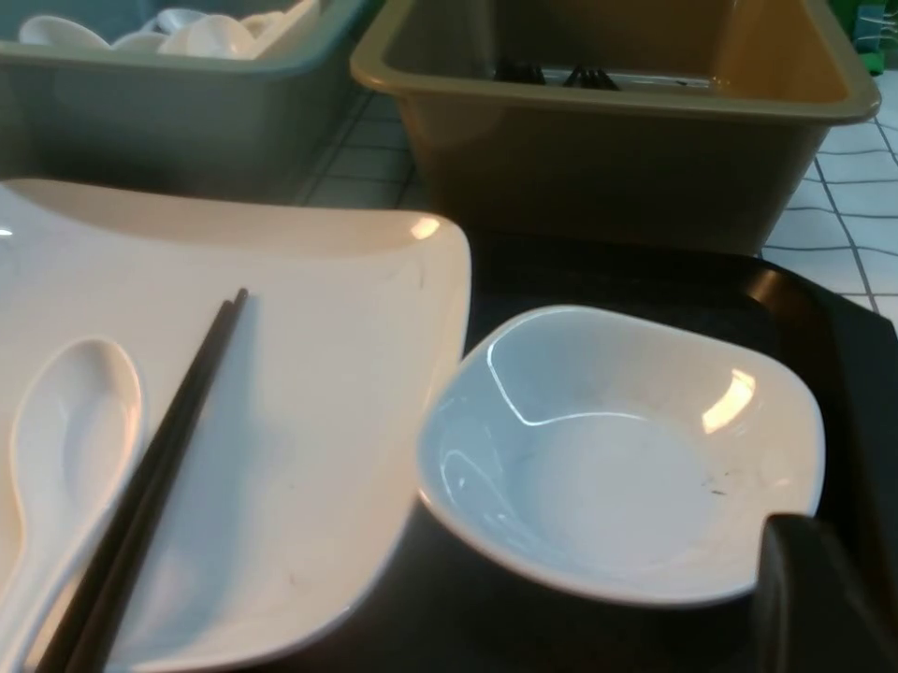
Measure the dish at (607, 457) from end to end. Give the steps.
Real span ~ 12.9 cm
Opposite edges: (436, 409), (813, 511)
Apparent span = sqrt((813 - 436)**2 + (511 - 409)**2) = 391 px
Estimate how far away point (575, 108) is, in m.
0.355
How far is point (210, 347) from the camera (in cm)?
34.0
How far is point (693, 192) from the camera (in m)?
0.394
